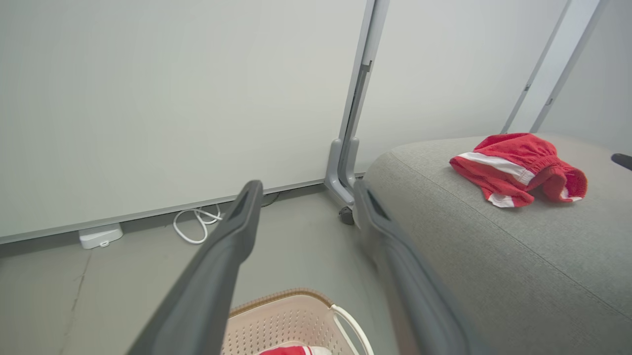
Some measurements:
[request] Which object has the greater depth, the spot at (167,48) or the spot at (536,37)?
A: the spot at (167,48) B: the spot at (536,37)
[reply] B
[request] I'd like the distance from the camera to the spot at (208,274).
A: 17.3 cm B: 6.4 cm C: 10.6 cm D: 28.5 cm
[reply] B
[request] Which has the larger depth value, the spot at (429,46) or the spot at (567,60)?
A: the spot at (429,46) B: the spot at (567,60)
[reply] B
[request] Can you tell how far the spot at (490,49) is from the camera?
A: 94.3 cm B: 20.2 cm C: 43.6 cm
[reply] A
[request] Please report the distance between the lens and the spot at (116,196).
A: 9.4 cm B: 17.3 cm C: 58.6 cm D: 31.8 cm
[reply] C
